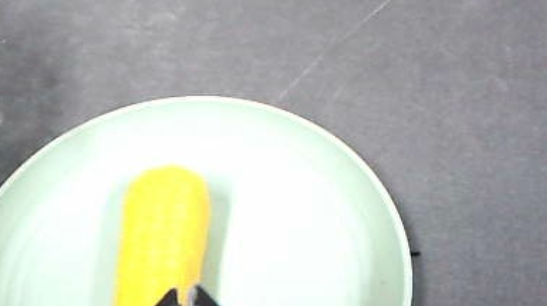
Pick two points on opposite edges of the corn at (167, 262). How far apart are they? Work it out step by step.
True size: about 3.8 cm
Edges: (116, 256), (202, 267)
Size in the image = sqrt((202 - 116)^2 + (267 - 256)^2) = 87 px
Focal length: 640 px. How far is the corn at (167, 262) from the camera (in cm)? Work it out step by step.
Depth = focal length * true size / size in the image = 640 * 3.8 / 87 = 28.0 cm
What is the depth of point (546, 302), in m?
0.28
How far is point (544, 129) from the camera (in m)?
0.33
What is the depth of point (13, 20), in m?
0.46
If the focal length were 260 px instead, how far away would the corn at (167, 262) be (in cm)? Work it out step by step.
Depth = focal length * true size / size in the image = 260 * 3.8 / 87 = 11.4 cm
